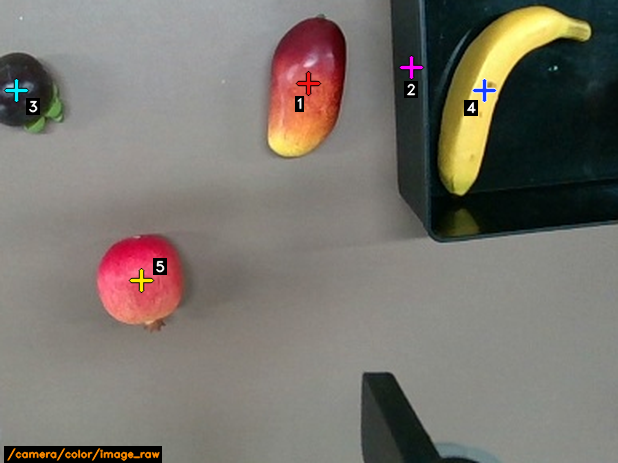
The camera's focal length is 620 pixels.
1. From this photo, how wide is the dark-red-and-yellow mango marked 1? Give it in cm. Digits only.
6.0
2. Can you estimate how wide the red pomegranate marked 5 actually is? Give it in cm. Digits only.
7.6
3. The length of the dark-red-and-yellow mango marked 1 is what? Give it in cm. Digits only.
11.6
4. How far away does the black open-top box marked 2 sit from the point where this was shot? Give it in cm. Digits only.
50.9
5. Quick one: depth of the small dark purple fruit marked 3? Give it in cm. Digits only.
49.9
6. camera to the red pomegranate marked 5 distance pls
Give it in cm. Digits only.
52.3
